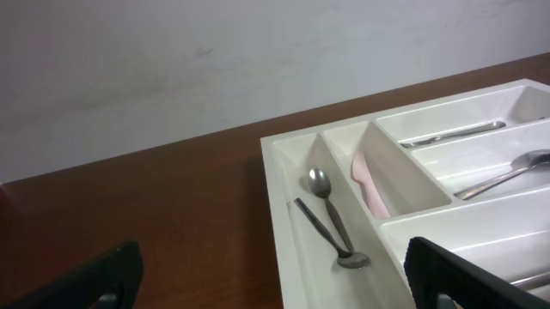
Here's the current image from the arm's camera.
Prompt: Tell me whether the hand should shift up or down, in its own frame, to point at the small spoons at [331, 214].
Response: down

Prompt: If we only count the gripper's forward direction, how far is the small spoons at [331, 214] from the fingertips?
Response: 20.5cm

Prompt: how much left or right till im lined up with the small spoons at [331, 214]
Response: 6.8cm to the right

